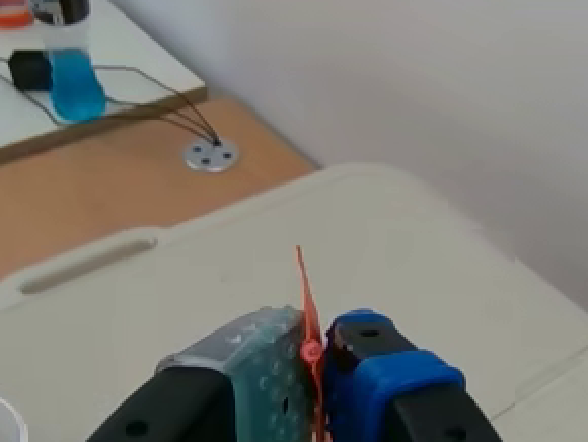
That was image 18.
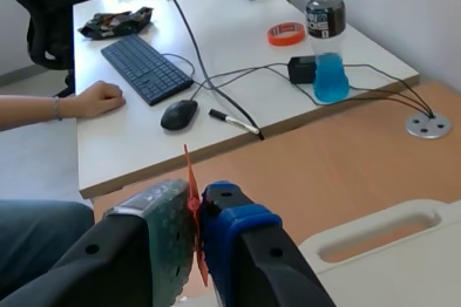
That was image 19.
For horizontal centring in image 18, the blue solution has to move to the right.
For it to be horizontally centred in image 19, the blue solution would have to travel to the left.
